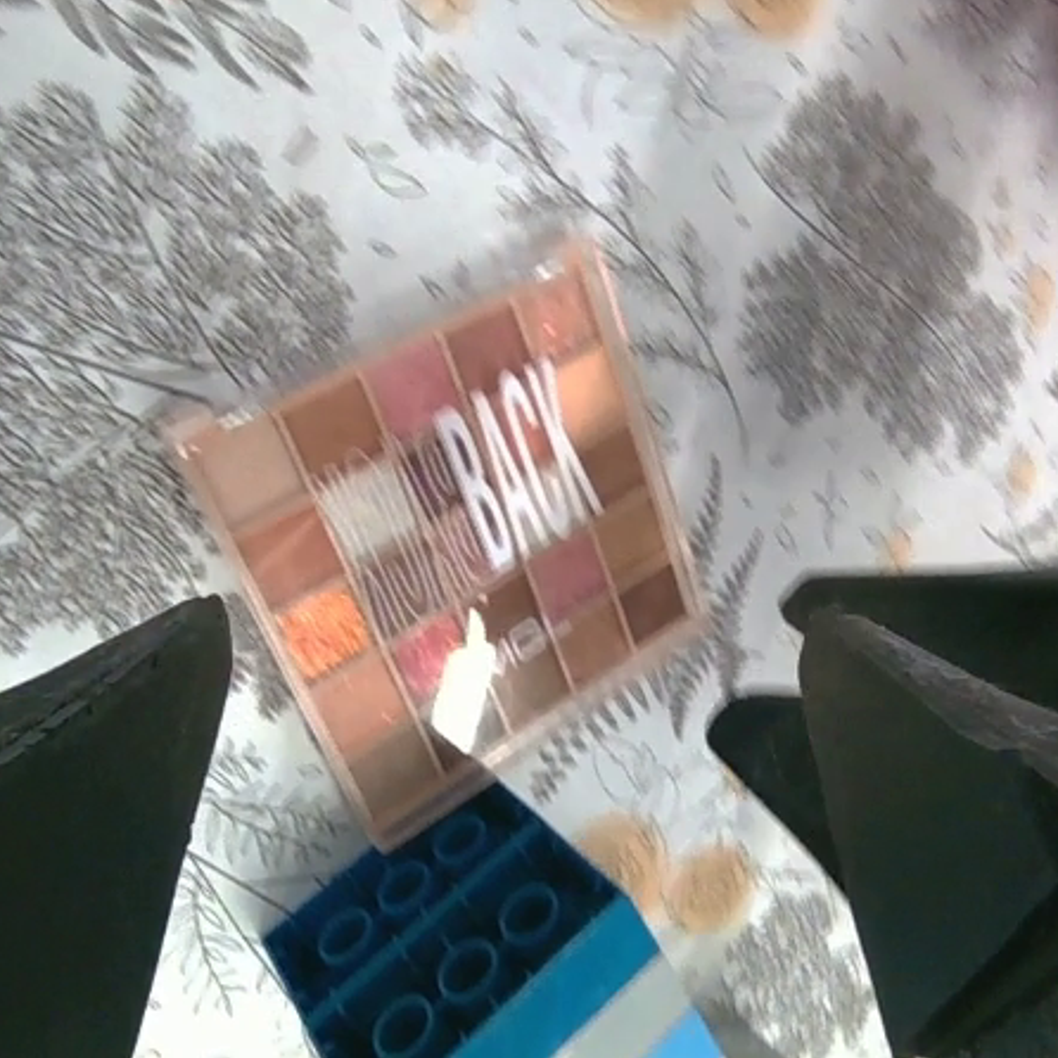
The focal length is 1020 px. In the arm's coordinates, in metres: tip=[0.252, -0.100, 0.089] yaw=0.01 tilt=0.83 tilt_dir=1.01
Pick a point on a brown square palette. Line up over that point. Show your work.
Brown square palette: at (437, 499)
Where the gripper would land: (325, 529)
Gap right in the picture ≈ 0.027 m
Gap up in the picture ≈ 0.004 m
Picture right, in the arm's axes = (cos(yaw), sin(yaw)) = (cos(0.01), sin(0.01)) = (1.000, 0.010)
Picture up, in the arm's axes = (-sin(yaw), cos(yaw)) = (-0.010, 1.000)
Move = gap right × picture right + gap up × picture up = 0.027 × (1.000, 0.010) + 0.004 × (-0.010, 1.000) = (0.027, 0.004) m
Target = tip + move = (0.252, -0.100) + (0.027, 0.004) = (0.279, -0.096) m
Length of the move = √(0.027² + 0.004²) = 0.027 m
Lined up to begin with (within 0.02 m)? 0.027 ≥ 0.02, so no
